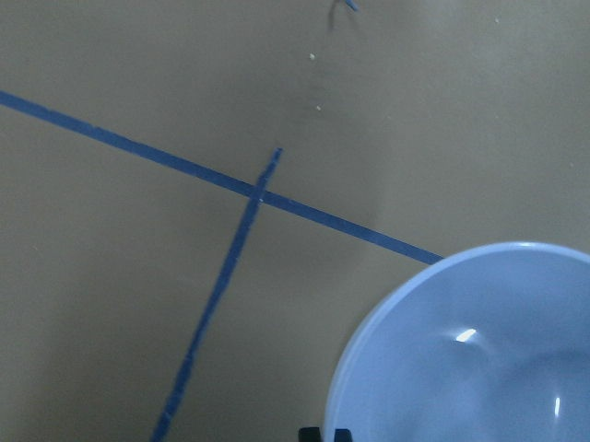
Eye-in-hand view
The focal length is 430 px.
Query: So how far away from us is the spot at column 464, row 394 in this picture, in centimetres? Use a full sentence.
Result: The z-distance from the camera to the spot at column 464, row 394 is 20.2 centimetres.
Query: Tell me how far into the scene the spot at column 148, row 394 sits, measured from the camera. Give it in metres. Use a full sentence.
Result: The spot at column 148, row 394 sits 0.319 metres from the camera.
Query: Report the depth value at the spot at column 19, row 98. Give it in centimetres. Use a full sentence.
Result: The spot at column 19, row 98 sits 31.5 centimetres from the camera.
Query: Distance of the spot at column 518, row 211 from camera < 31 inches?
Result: Yes
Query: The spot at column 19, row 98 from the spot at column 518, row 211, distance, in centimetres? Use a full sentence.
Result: The 3D distance between the spot at column 19, row 98 and the spot at column 518, row 211 comes to 40.0 centimetres.
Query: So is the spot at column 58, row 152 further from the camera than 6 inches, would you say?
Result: Yes
